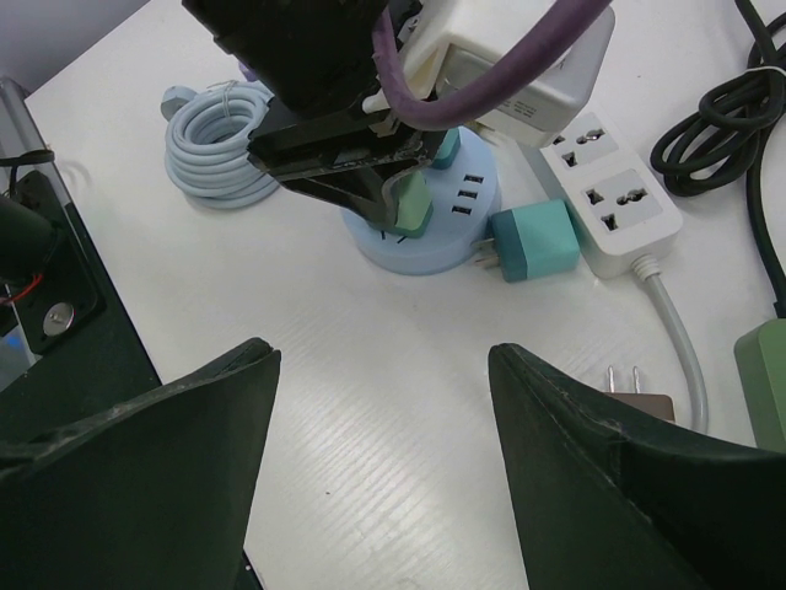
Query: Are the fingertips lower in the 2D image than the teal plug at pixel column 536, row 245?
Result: yes
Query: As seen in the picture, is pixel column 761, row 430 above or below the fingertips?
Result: below
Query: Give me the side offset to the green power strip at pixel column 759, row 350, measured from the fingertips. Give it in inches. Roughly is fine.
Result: 7 in right
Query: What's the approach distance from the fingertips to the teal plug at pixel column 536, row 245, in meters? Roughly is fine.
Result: 0.12 m
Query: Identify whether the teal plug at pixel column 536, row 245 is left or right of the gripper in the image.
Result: right
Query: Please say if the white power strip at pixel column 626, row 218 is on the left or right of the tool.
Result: right
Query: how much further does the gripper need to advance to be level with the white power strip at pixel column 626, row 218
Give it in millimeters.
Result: 126 mm
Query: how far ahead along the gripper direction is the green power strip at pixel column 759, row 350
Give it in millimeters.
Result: 46 mm
